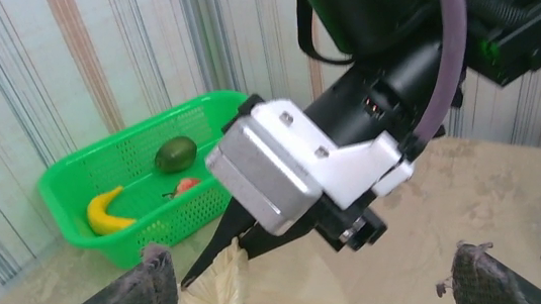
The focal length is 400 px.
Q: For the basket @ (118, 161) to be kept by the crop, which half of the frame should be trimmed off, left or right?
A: right
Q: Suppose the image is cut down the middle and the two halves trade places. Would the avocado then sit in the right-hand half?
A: yes
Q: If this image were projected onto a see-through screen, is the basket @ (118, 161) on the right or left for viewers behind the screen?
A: right
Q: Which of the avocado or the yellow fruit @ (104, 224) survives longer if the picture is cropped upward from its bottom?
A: the avocado
